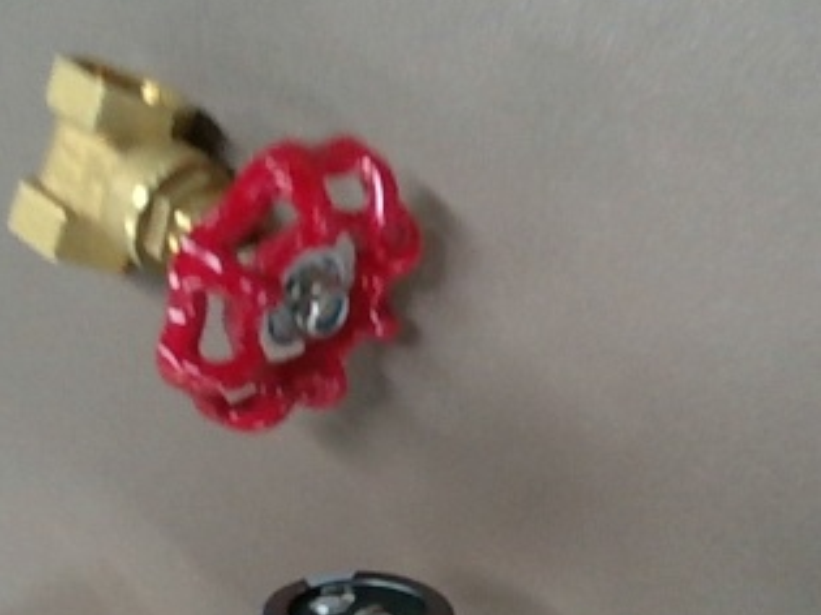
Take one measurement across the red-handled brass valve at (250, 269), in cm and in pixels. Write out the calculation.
Real size ≈ 7.2 cm
Endpoints: (17, 199), (391, 312)
Size in the image = √((391 − 17)² + (312 − 199)²) = 391 px
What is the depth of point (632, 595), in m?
0.189
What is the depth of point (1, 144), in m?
0.211
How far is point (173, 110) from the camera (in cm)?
18.3
